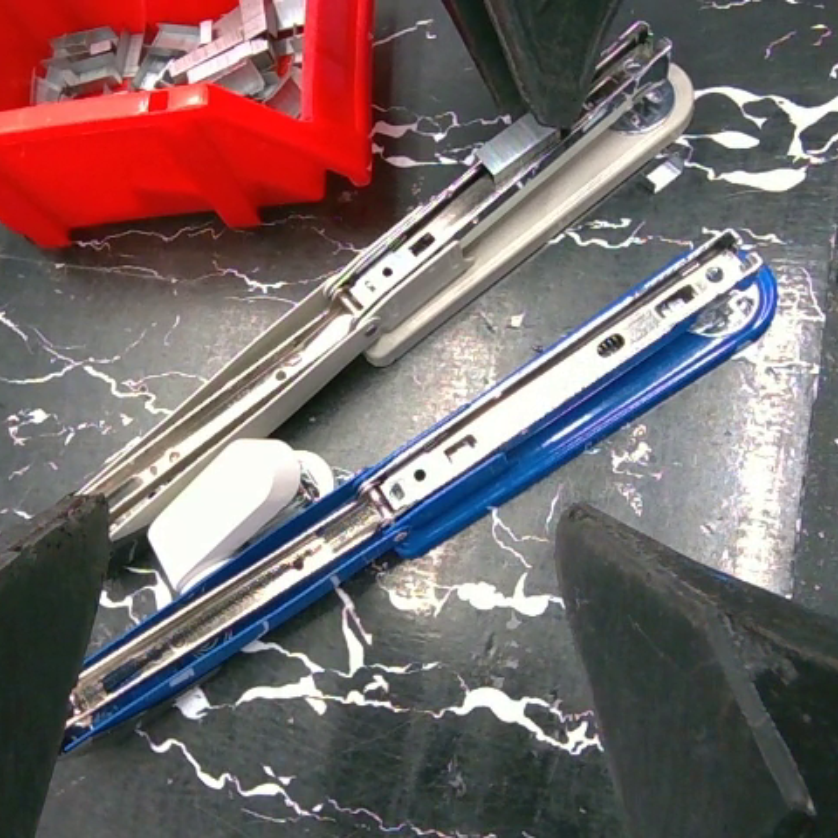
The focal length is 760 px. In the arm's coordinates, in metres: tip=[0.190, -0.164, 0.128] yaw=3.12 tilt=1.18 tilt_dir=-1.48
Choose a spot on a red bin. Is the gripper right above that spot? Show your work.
Red bin: at (63, 166)
Where the gripper would land: (420, 572)
Gap right in the image ≈ -0.121 m
Gap up in the image ≈ 0.145 m
Image right, in the arm's axes = (cos(yaw), sin(yaw)) = (cos(3.12), sin(3.12)) = (-1.000, 0.022)
Image up, in the arm's axes = (-sin(yaw), cos(yaw)) = (-0.022, -1.000)
Move = gap right × image right + gap up × image up = -0.121 × (-1.000, 0.022) + 0.145 × (-0.022, -1.000) = (0.118, -0.148) m
Goal = tip + move = (0.190, -0.164) + (0.118, -0.148) = (0.308, -0.312) m
Length of the move = √(0.118² + (-0.148)²) = 0.189 m
Lined up (within 0.02 m)? 0.189 ≥ 0.02, so no
